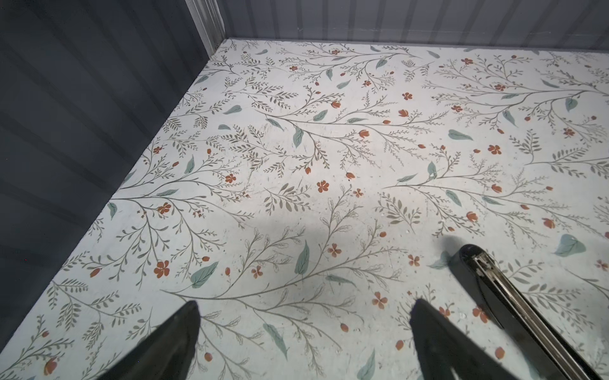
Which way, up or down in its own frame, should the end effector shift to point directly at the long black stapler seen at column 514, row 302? down
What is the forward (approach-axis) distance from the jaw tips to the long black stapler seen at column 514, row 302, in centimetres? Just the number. 5.8
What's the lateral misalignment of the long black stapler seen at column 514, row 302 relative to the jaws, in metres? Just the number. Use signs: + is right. 0.178
